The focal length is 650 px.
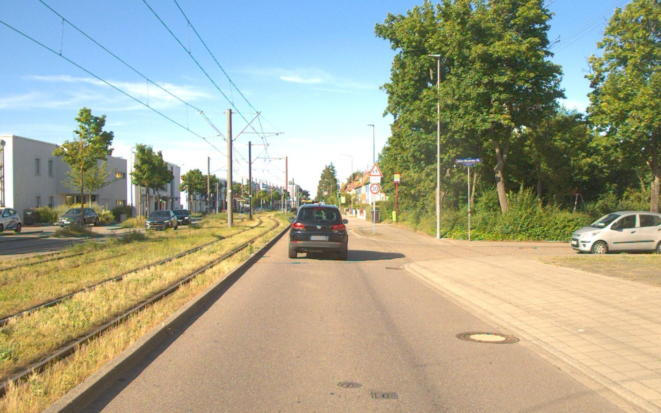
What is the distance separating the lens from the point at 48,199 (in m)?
63.2

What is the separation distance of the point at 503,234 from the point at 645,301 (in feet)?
70.8

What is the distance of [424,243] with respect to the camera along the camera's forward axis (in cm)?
2890

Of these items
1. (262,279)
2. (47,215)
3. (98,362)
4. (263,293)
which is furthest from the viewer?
(47,215)

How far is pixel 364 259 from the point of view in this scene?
20.6 m

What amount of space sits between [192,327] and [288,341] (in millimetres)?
1497

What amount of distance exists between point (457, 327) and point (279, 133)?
109 feet

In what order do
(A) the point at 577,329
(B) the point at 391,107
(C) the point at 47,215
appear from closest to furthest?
(A) the point at 577,329 < (B) the point at 391,107 < (C) the point at 47,215

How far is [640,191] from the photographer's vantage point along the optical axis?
5257 centimetres

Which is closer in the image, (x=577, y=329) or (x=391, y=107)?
(x=577, y=329)

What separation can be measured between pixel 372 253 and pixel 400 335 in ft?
49.6

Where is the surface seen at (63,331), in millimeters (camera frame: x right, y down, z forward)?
(-3202, 1435, 7802)

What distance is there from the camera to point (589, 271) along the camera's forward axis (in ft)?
45.1

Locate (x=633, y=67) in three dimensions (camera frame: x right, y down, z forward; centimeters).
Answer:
(1367, -600, 2897)

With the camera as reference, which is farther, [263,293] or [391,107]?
[391,107]

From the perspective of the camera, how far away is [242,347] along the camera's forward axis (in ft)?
23.7

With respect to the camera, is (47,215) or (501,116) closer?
(501,116)

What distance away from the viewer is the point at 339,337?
7.92m

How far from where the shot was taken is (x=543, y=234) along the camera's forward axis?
101 ft

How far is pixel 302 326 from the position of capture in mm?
8619

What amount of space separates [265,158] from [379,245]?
35.1 metres

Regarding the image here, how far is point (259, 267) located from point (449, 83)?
16.7 meters

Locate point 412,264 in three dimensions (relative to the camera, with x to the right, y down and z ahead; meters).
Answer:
(2.36, 1.59, 18.50)
